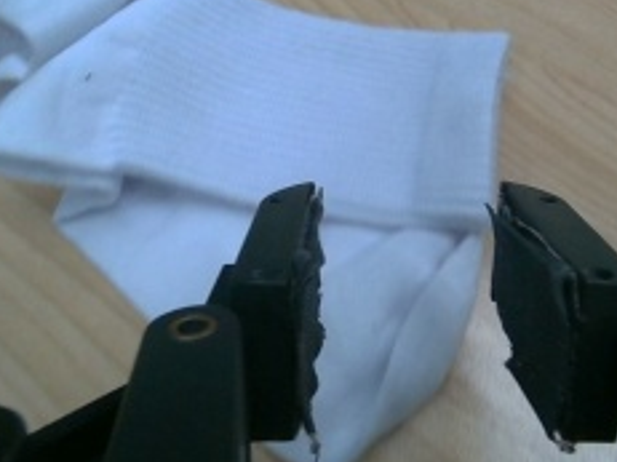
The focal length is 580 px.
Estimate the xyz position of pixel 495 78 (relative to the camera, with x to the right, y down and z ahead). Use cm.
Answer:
(5.2, -4.2, 15.6)

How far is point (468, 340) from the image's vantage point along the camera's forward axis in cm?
14.4

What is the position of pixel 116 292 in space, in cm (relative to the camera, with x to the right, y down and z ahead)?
(-5.1, 1.6, 16.1)

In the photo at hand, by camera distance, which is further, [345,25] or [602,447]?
[345,25]

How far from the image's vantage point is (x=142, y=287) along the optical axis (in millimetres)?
158

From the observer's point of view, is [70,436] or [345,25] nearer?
[70,436]

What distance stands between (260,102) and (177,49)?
3.1 cm

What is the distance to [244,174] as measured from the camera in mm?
156

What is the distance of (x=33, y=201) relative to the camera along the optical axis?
0.574ft

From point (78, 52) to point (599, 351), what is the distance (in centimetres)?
14.4

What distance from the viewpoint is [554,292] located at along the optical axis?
0.251 ft

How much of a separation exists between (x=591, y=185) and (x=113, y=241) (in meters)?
0.133

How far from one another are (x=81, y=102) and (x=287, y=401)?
10.8cm

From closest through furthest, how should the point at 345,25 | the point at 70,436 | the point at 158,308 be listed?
the point at 70,436, the point at 158,308, the point at 345,25

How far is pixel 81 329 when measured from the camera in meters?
0.158

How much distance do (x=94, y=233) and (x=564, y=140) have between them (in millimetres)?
136

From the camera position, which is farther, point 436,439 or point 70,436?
point 436,439

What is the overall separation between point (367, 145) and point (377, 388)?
63 mm

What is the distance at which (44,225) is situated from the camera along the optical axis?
0.171 metres

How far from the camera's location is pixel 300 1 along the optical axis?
0.633 ft

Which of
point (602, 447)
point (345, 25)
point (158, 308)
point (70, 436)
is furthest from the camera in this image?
point (345, 25)

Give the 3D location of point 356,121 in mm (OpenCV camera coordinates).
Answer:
(14, -30, 159)

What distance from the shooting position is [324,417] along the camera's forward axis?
13.3 centimetres
